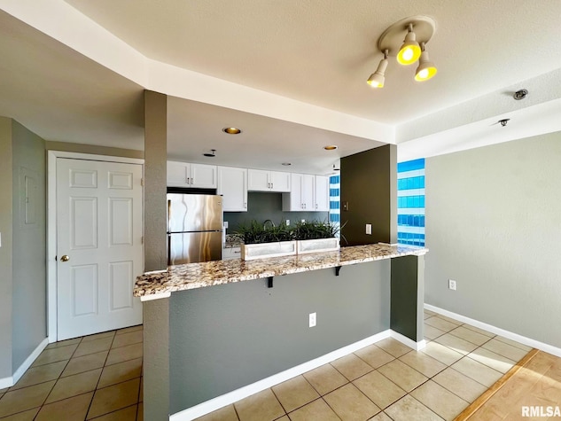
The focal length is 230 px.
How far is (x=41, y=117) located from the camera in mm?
1835

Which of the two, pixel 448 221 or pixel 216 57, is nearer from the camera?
pixel 216 57

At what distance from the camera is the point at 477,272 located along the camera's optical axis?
2756mm

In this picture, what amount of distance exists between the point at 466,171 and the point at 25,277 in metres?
4.74

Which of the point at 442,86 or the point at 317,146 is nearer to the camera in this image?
the point at 442,86

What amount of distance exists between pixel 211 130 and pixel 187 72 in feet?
1.99

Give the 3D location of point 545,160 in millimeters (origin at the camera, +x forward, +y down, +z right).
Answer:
(2269, -491, 2617)

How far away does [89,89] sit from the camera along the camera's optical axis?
4.54ft

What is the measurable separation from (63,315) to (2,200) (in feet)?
4.58

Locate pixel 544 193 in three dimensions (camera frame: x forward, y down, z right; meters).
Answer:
(2.29, -0.17, 2.63)

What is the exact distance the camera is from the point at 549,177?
2.25m

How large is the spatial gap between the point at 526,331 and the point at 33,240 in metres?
4.97

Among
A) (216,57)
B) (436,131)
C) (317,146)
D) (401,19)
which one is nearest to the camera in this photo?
(401,19)

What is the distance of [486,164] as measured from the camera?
268 centimetres

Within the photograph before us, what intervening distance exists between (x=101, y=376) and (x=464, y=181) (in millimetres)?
4274

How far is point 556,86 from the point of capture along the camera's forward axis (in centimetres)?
148

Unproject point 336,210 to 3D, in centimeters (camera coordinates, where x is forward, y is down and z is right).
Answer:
(468, 0, 113)

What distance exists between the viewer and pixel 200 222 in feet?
9.92

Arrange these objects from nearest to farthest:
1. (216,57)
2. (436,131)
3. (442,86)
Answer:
(216,57) < (442,86) < (436,131)

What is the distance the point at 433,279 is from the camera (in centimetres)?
318

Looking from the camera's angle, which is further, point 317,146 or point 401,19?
point 317,146

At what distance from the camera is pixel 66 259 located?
250 centimetres

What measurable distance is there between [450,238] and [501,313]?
36.3 inches
